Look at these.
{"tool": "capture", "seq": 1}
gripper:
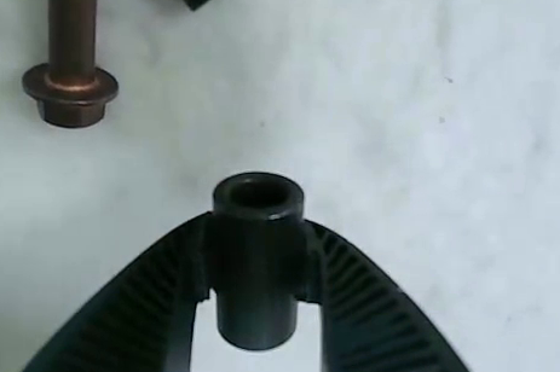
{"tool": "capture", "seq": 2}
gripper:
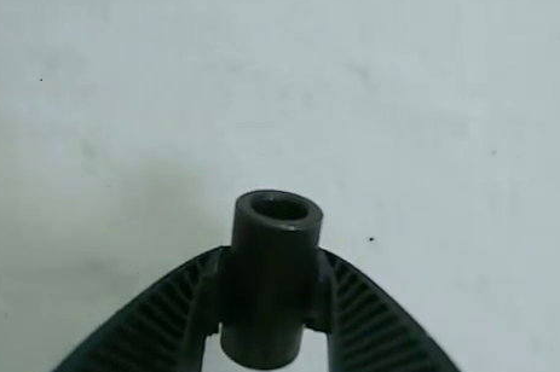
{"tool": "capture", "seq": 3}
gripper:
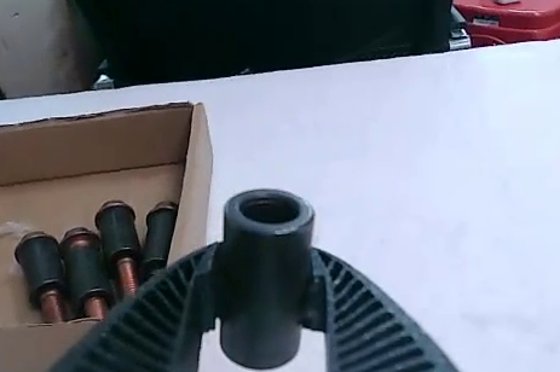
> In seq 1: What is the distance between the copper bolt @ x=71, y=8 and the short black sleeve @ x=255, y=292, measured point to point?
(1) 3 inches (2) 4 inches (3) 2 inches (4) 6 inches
1
